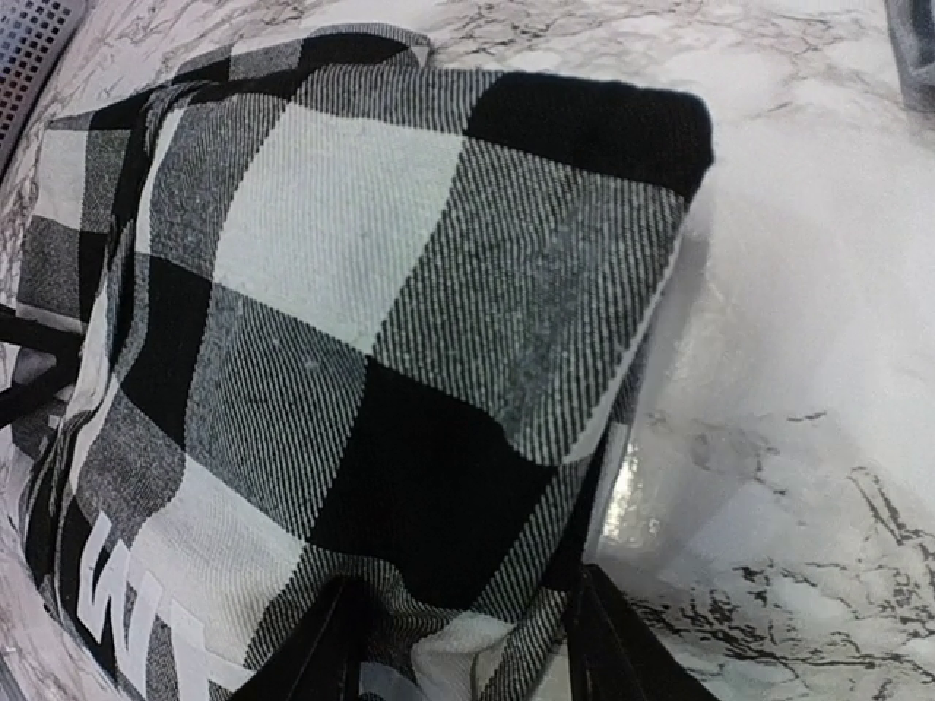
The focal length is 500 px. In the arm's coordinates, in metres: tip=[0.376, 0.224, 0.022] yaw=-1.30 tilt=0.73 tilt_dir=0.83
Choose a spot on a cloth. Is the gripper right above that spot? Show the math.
Cloth: at (358, 276)
Spot straight below the gripper: (461, 601)
Error right in the picture: about -0.003 m
Error up in the picture: about 0.060 m
Picture right, in the arm's axes = (cos(yaw), sin(yaw)) = (cos(-1.30), sin(-1.30)) = (0.267, -0.964)
Picture up, in the arm's axes = (-sin(yaw), cos(yaw)) = (0.964, 0.267)
Move = error right * picture right + error up * picture up = -0.003 * (0.267, -0.964) + 0.060 * (0.964, 0.267) = (0.057, 0.019) m
Goal = tip + move = (0.376, 0.224) + (0.057, 0.019) = (0.433, 0.243) m
Length of the move = sqrt(0.057^2 + 0.019^2) = 0.060 m
Lined up (within 0.02 m)? 0.060 >= 0.02, so no
